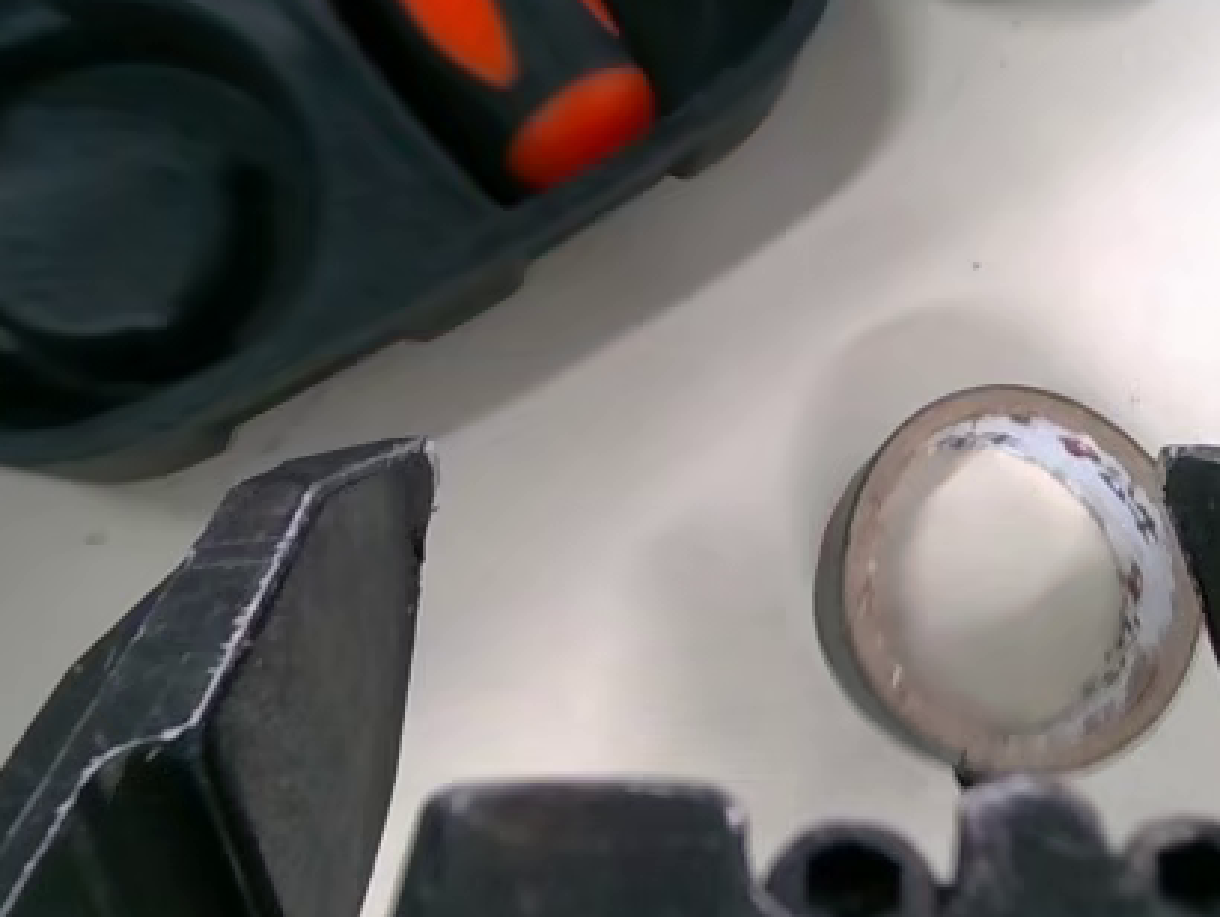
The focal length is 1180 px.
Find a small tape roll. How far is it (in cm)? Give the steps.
Pixel: (1057, 436)
Endpoints: (854, 477), (1176, 692)
Span in pixels = sqrt((1176 - 854)^2 + (692 - 477)^2) = 387 px
True span ≈ 5.1 cm
Distance = focal length * true span / span in pixels = 1180 * 5.1 / 387 = 15.6 cm
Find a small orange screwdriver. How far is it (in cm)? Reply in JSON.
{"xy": [516, 61], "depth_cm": 15.2}
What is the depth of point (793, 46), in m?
0.15
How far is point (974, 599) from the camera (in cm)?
15.8
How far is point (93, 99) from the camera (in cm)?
14.8
